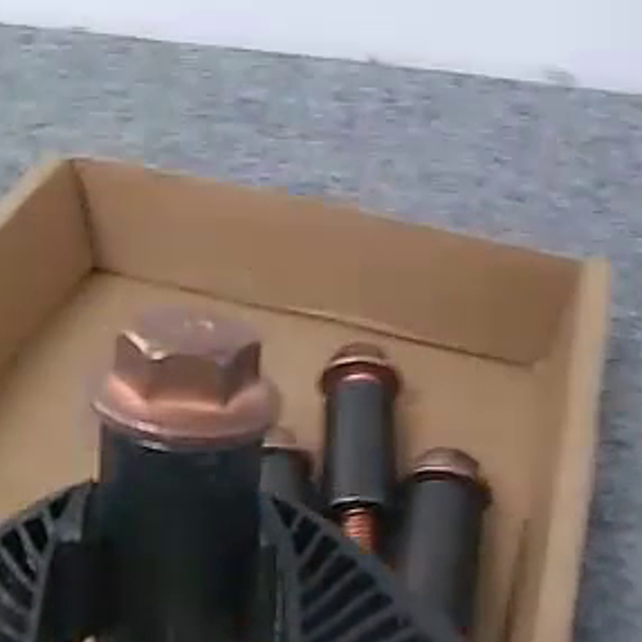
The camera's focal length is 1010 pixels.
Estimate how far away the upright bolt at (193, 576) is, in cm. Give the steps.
Physical size: about 1.6 cm
Opposite edges: (107, 574), (250, 578)
Size in pixels = sqrt((250 - 107)^2 + (578 - 574)^2) = 143 px
Distance from the camera = focal length * physical size / size in pixels = 1010 * 1.6 / 143 = 11.3 cm
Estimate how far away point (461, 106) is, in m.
0.364
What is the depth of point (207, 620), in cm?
11.6
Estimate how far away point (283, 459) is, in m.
0.241
